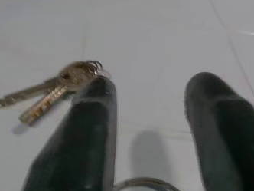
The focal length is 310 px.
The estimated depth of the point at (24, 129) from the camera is 6.1 inches.
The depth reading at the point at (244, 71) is 8.1 inches.
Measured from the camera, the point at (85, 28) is 8.7 inches away.
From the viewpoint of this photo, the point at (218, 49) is 8.7 inches away.
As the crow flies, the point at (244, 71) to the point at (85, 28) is 4.5 inches.
